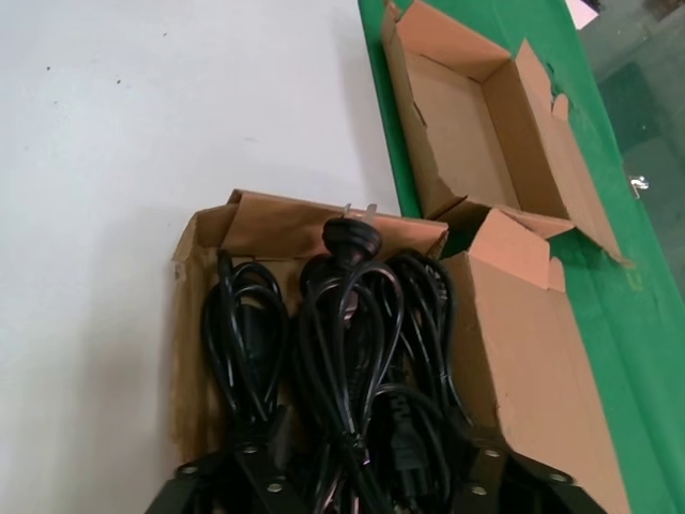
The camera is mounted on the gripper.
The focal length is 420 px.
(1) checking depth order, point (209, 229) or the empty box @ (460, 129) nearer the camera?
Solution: point (209, 229)
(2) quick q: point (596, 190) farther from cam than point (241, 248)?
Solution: Yes.
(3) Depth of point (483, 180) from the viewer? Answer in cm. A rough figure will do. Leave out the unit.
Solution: 48
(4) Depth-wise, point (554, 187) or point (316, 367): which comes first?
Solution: point (316, 367)
